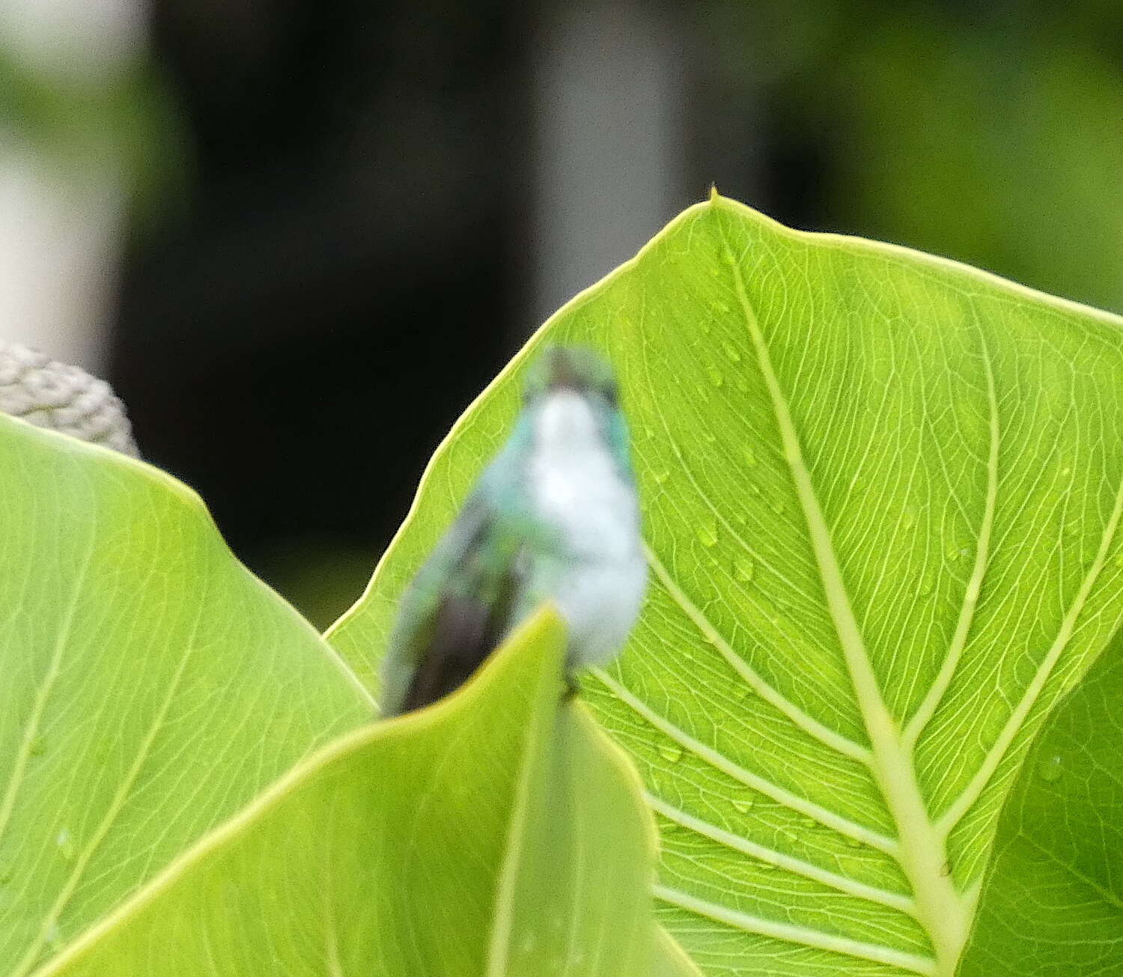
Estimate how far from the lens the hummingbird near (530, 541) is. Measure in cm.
about 34.5 cm
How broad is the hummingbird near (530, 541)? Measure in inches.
about 1.3 in
